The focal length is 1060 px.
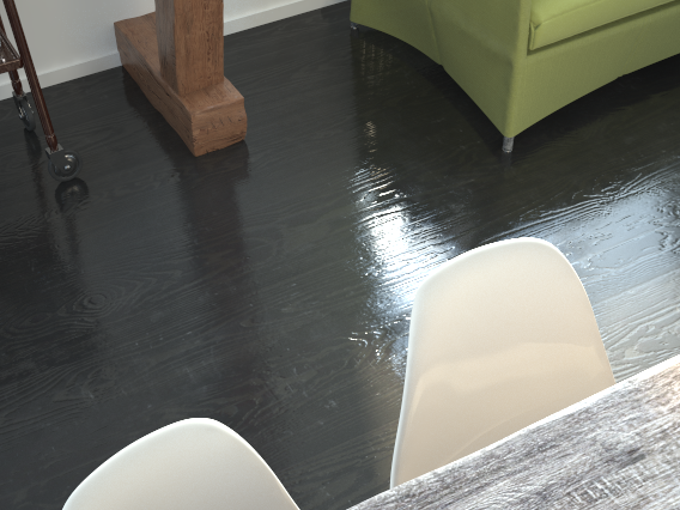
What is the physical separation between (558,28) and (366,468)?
138 cm

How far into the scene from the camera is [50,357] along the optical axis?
2.52 m

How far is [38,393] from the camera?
2432 mm

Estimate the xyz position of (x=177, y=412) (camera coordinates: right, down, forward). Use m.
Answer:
(-0.37, 0.36, 2.39)

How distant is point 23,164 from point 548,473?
2252mm

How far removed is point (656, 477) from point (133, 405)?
141cm

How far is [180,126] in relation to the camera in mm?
3168

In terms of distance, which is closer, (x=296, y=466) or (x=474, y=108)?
(x=296, y=466)

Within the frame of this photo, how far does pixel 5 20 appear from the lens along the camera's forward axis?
3.26 meters

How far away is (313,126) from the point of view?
3.25m

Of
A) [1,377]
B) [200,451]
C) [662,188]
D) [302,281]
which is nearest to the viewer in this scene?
[200,451]

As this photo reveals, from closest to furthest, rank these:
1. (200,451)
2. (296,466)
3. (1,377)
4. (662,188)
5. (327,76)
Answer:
(200,451), (296,466), (1,377), (662,188), (327,76)

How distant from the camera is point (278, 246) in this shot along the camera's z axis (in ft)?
9.27

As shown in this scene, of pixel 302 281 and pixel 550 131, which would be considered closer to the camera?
pixel 302 281

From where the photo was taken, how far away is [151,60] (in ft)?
10.7

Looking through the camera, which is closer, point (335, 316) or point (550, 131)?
point (335, 316)

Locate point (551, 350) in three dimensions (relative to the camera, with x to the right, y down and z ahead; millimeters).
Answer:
(330, 149, 1677)

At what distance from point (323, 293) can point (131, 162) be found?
0.81 m

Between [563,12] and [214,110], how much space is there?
101 cm

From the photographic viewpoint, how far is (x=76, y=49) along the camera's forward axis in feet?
11.3

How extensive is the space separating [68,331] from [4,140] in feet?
2.96

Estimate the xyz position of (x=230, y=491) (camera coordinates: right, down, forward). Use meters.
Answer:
(-0.14, 0.31, 1.38)

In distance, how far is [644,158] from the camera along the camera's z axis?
10.2 feet
